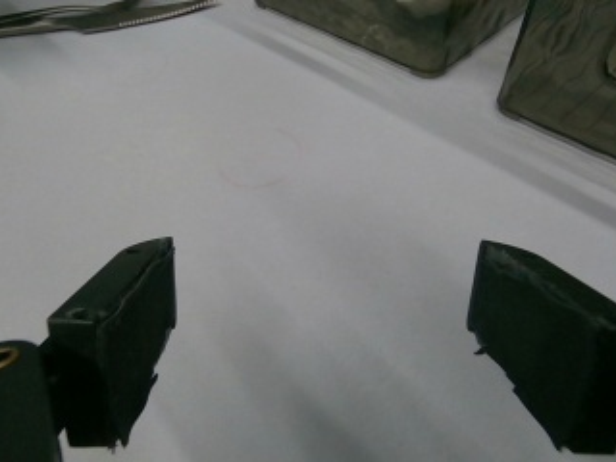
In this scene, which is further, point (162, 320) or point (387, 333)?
point (387, 333)

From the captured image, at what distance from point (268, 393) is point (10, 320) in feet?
0.346

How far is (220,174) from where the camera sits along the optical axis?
19.0cm

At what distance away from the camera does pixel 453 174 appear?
0.583ft

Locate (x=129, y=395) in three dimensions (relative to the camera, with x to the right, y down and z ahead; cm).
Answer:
(-3.0, 2.8, 6.9)

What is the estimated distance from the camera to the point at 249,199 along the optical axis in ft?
0.588

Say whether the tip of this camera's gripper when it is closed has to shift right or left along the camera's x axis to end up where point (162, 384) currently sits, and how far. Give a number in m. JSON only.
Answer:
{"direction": "left", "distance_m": 0.049}

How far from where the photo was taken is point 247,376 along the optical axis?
0.438 ft

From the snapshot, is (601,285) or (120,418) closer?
(120,418)

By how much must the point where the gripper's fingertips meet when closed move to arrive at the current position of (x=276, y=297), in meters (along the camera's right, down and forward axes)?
(-0.013, 0.017, 0.037)

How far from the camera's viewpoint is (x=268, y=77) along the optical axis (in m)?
0.232

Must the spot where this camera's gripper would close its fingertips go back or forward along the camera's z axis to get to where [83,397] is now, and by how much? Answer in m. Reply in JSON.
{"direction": "back", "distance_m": 0.051}

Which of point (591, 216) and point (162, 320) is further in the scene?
point (591, 216)

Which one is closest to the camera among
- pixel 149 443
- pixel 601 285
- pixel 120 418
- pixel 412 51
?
pixel 120 418

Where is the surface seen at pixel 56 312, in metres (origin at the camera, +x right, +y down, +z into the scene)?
(-0.038, 0.013, 0.061)

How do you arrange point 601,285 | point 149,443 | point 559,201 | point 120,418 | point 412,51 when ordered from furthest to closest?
point 412,51 → point 559,201 → point 601,285 → point 149,443 → point 120,418

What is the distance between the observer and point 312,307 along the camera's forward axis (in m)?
0.147

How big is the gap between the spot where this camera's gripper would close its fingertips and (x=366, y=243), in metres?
0.052

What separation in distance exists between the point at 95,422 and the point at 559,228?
160 mm

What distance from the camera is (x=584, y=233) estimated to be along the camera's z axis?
156 millimetres

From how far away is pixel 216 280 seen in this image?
15.6cm

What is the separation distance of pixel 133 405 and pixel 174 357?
7.1cm

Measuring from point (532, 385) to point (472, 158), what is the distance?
12.2 cm

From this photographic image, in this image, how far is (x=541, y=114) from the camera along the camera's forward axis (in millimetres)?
186

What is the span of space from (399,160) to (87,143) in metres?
0.159

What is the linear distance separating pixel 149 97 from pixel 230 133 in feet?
0.208

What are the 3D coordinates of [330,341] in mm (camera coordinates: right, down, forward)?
(7, 36, 139)
